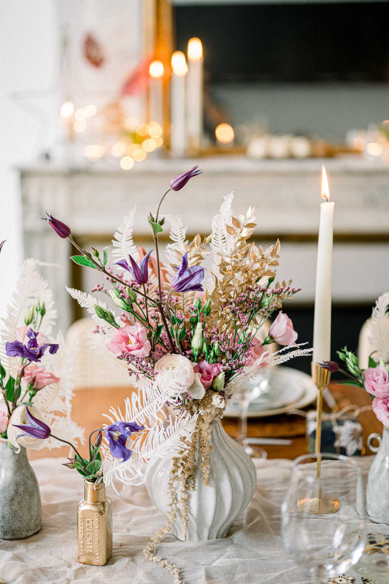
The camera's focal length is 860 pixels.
What distance separates the clear drinking glass at (243, 407) from the gold candlestick holder at (320, 499)? No need to be exact. Write numbers in words. Forty-three centimetres.
Need the gold candlestick holder's length. No need to be exact. Write numbers in words. Sixteen centimetres.
narrower than 20 centimetres, the floral arrangement at (183, 338)? Reply YES or NO. NO.
